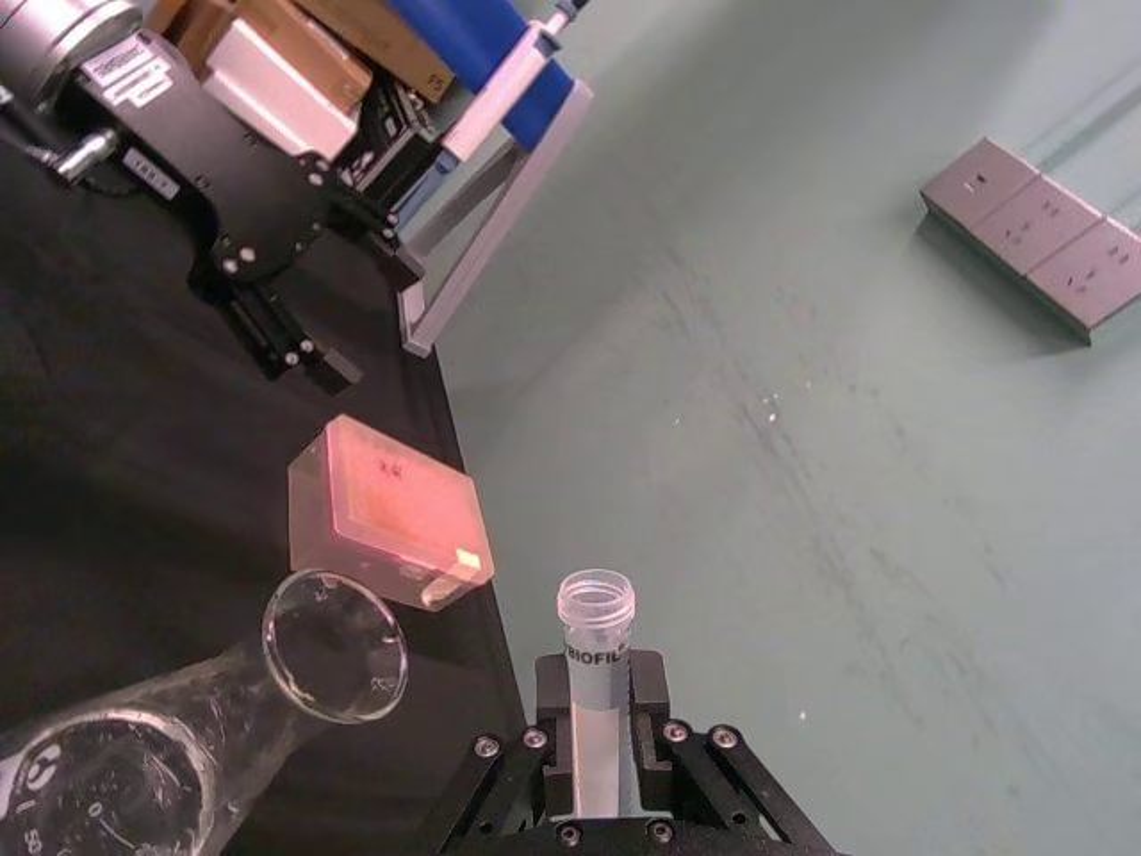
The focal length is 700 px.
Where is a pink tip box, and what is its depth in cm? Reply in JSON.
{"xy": [382, 516], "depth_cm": 39.3}
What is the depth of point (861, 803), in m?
0.631
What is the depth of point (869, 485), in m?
0.736
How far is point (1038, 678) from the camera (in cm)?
58.6
